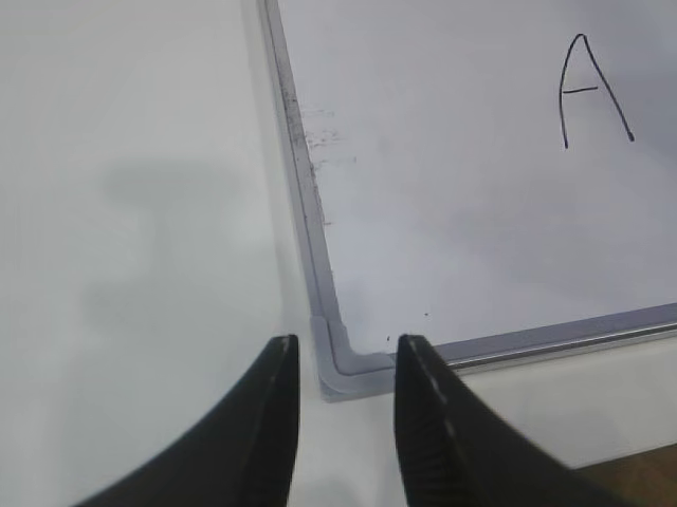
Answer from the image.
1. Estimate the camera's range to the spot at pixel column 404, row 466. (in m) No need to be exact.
0.11 m.
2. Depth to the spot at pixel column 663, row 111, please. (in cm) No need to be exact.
41 cm.
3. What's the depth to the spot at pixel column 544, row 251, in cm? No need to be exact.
34 cm.
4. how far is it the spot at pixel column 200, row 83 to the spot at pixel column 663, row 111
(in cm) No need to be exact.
37 cm.
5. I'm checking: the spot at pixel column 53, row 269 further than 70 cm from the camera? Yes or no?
No.
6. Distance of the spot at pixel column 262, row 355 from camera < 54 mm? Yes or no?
No.
